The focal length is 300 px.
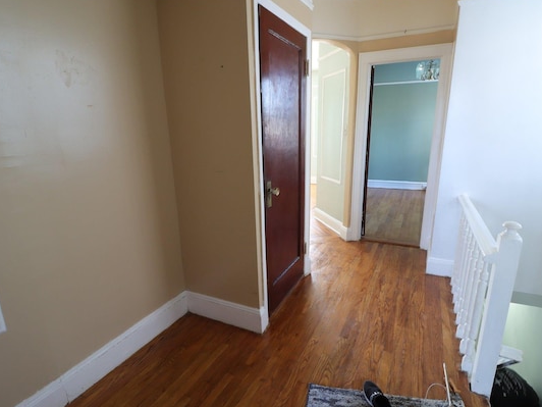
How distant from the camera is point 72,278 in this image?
152cm

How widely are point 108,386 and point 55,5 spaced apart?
1869mm

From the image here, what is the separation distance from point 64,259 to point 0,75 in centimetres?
81

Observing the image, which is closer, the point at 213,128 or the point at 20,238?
the point at 20,238

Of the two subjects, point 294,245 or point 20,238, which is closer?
point 20,238

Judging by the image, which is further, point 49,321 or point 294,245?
point 294,245

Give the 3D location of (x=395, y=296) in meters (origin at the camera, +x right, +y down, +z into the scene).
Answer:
(1.03, 0.76, 2.36)

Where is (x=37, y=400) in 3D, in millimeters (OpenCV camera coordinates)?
(-1069, 904, 1411)

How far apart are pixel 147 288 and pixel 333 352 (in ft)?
4.08

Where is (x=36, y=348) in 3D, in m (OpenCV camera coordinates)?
(-1.06, 0.66, 1.39)

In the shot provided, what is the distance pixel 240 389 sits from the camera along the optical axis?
1582mm

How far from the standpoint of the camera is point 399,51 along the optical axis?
2912 millimetres

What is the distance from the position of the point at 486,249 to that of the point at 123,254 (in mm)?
1942

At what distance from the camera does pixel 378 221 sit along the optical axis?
4.27 m

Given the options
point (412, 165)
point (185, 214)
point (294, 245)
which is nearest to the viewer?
point (185, 214)

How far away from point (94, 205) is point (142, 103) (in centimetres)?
65

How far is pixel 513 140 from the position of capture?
2197mm

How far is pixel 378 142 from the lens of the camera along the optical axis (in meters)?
6.35

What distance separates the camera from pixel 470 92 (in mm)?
2275

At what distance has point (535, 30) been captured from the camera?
6.60ft

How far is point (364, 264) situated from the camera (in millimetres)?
2926

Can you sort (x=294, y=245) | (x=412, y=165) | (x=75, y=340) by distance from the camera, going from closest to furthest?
1. (x=75, y=340)
2. (x=294, y=245)
3. (x=412, y=165)

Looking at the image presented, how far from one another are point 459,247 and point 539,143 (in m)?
0.97
